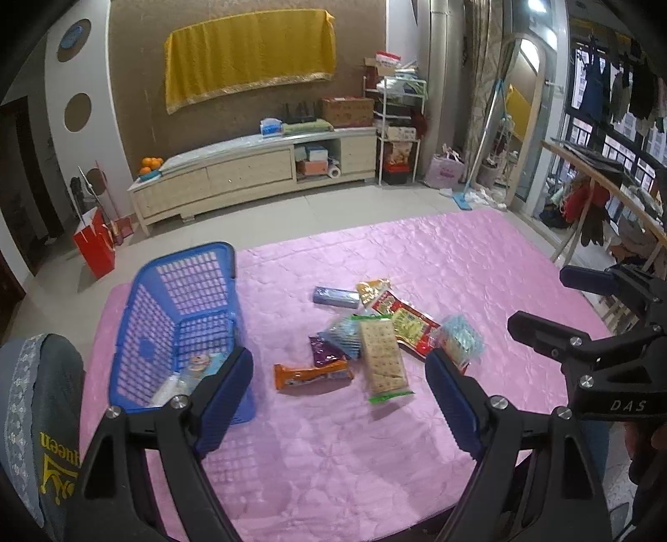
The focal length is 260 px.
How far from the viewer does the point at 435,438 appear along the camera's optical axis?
265 millimetres

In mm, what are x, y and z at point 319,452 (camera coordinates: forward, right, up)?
(258, -22, -209)

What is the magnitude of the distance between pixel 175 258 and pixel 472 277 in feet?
1.78

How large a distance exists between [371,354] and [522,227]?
1742 mm

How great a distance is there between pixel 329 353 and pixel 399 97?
1.67 m

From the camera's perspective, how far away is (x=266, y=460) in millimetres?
247

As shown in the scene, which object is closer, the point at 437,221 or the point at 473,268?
the point at 473,268

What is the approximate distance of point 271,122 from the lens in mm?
1312

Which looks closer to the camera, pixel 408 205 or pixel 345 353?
pixel 345 353

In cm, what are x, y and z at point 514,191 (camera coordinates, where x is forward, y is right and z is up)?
(145.6, 129.1, 64.5)

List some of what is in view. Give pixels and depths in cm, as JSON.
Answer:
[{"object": "pink tabletop", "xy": [480, 271], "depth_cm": 48.3}, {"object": "small purple packet", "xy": [325, 352], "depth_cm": 34.9}]

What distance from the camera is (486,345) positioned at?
1.188 ft

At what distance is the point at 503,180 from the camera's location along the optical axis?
2073 mm

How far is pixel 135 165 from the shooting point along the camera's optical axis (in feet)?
4.22

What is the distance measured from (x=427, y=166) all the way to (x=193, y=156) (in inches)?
63.00

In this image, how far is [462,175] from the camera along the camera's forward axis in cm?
168.5

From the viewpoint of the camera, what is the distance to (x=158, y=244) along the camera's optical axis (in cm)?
127.7

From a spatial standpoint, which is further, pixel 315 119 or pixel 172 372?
pixel 315 119
